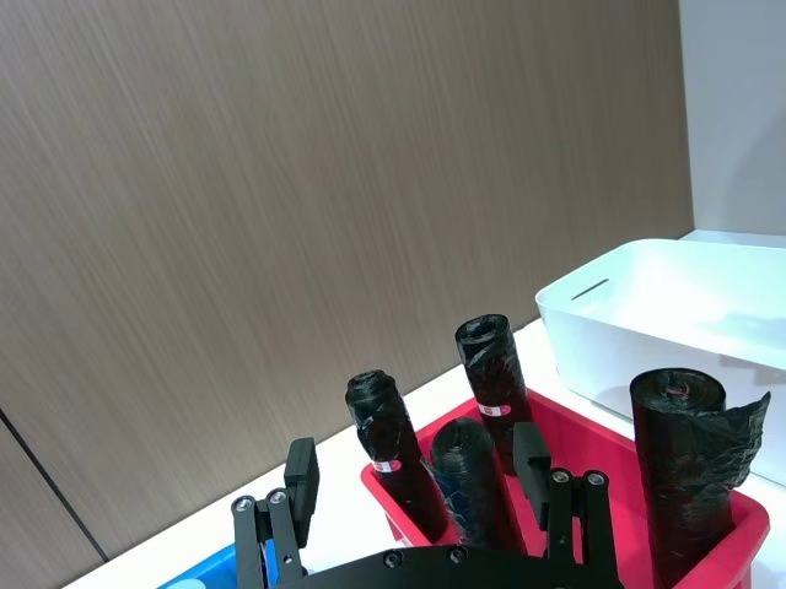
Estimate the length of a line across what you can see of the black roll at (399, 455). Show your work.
Real size ≈ 3.9 cm
Edges: (374, 466), (419, 448)
Apparent size = √((419 − 374)² + (466 − 448)²) = 48 px
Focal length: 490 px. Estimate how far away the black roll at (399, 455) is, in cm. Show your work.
Depth = focal length × real size ÷ apparent size = 490 × 3.9 ÷ 48 = 39.8 cm
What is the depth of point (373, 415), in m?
0.36
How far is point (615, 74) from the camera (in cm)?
71.2
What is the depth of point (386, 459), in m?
0.37
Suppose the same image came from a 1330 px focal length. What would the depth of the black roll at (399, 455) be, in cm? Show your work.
Depth = focal length × real size ÷ apparent size = 1330 × 3.9 ÷ 48 = 108.1 cm
